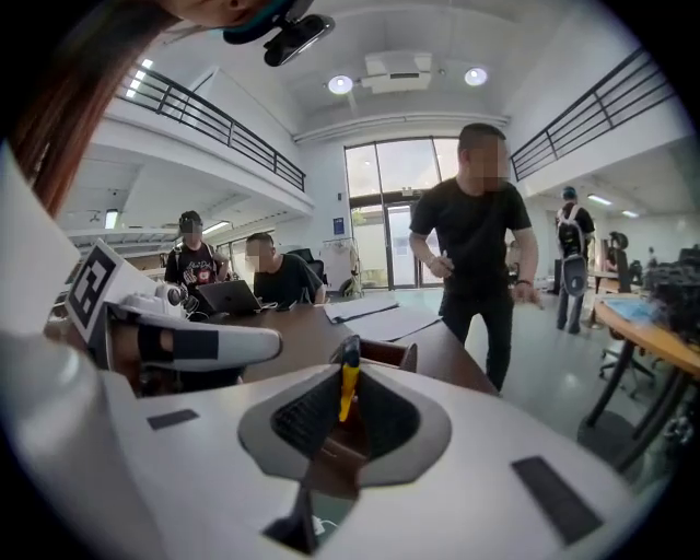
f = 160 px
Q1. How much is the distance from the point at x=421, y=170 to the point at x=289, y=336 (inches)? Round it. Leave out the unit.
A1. 186

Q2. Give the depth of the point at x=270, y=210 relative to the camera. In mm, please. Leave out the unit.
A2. 3721

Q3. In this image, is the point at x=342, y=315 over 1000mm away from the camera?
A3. No.

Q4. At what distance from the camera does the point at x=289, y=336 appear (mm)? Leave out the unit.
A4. 502

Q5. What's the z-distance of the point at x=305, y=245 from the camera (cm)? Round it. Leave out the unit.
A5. 417

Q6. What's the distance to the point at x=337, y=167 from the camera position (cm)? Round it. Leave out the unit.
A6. 373

